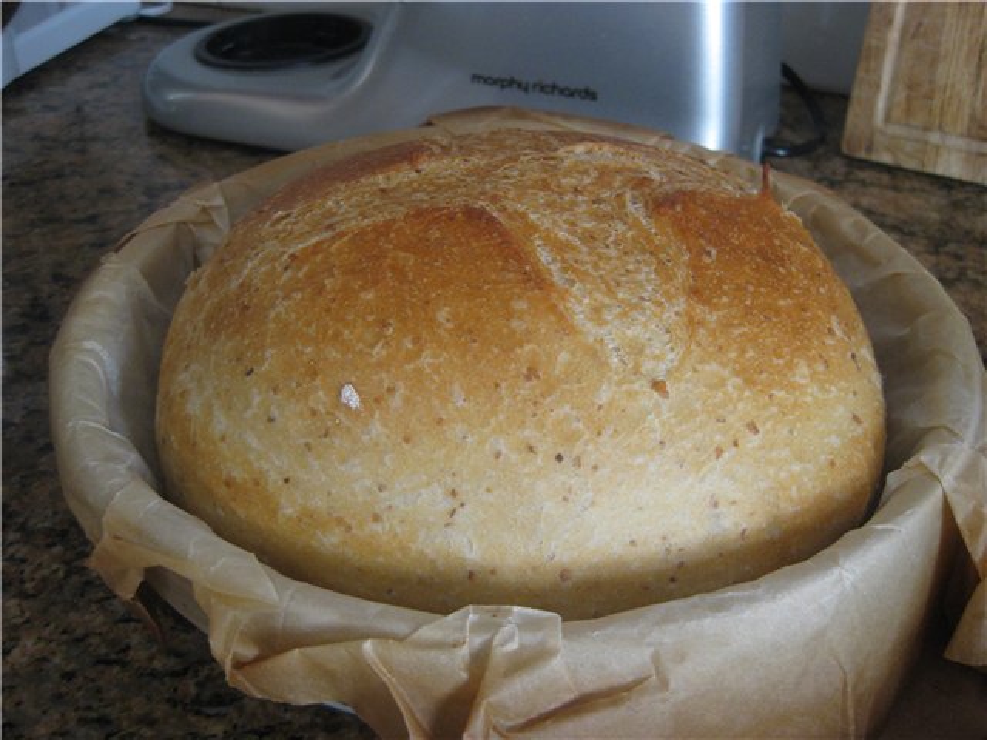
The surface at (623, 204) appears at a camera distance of 0.541 meters.
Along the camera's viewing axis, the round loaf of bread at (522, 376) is 0.491 meters out.
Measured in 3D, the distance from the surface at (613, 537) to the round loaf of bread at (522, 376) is 0.054 meters.
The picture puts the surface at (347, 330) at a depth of 0.504 meters.
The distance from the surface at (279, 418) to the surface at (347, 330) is 0.033 meters.
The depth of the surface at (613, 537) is 0.484 meters.
